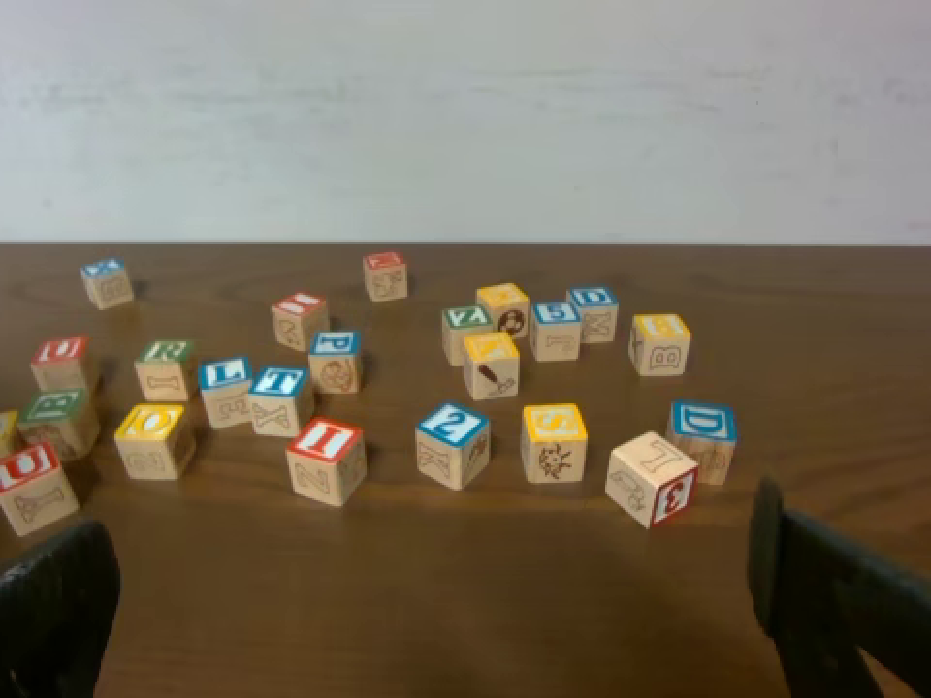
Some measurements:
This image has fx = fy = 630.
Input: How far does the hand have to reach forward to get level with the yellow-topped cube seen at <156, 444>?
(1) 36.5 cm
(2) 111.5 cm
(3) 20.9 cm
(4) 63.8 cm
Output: 3
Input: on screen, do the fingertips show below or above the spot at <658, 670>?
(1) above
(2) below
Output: 1
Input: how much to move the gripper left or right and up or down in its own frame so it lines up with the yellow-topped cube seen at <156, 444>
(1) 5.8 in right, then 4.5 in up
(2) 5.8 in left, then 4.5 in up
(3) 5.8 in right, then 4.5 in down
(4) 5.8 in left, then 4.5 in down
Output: 4
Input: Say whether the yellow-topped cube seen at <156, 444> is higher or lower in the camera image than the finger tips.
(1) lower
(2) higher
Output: 2
